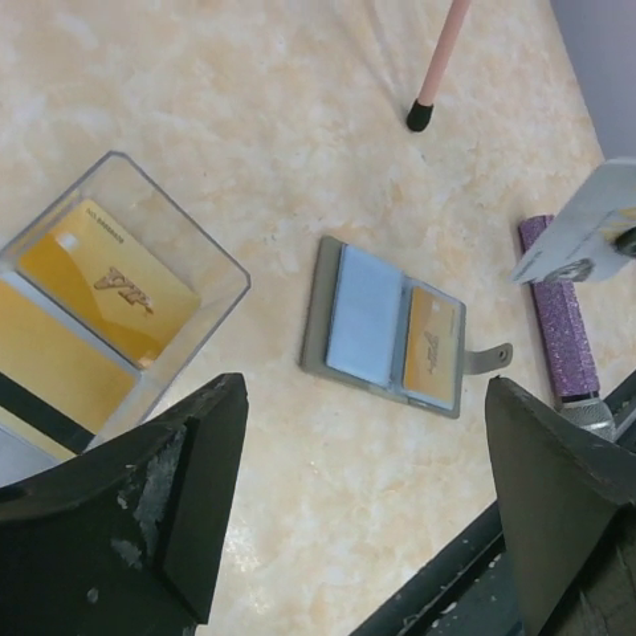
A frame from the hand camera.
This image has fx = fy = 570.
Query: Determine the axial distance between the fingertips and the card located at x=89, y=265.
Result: 13.8cm
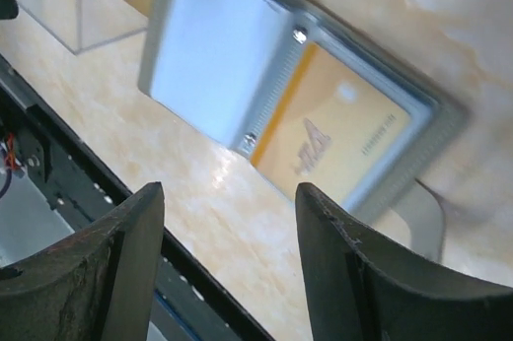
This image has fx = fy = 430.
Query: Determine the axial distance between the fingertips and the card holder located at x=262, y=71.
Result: 7.6cm
